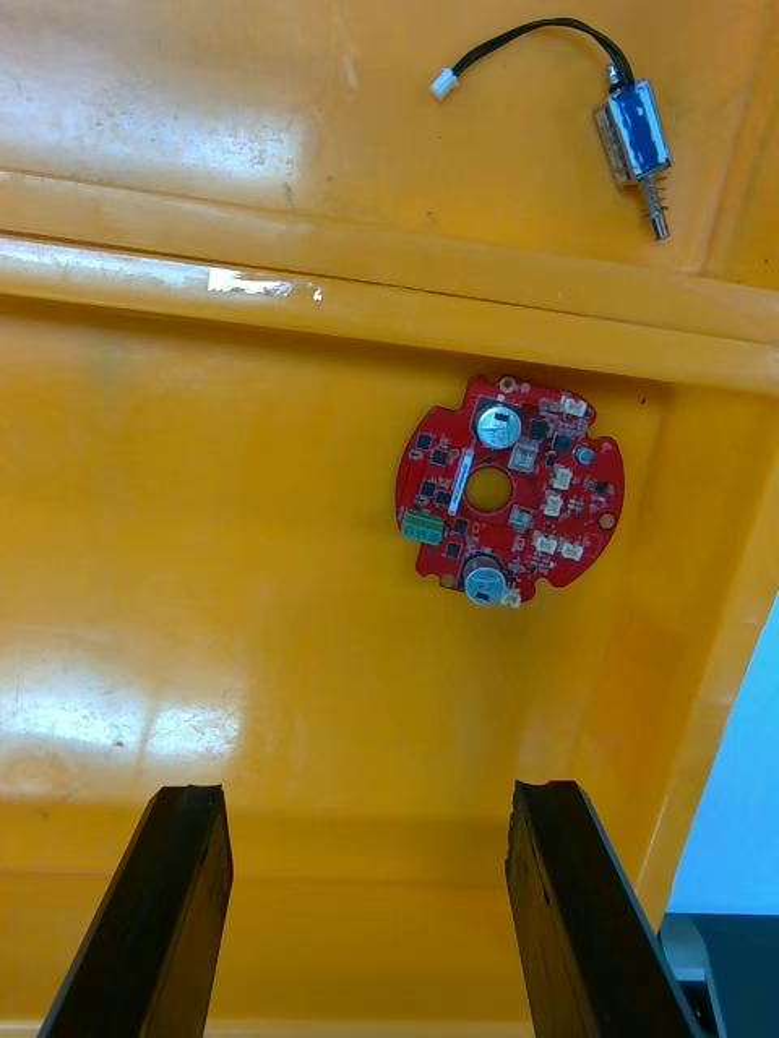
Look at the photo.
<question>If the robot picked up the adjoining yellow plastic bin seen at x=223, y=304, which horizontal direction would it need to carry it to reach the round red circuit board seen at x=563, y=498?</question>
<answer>Right.</answer>
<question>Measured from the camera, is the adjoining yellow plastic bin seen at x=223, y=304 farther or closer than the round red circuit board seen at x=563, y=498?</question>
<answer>Closer.</answer>
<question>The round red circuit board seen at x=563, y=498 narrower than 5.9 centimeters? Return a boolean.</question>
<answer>False</answer>
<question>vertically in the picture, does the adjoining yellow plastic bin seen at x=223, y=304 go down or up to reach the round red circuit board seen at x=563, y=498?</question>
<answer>Down.</answer>
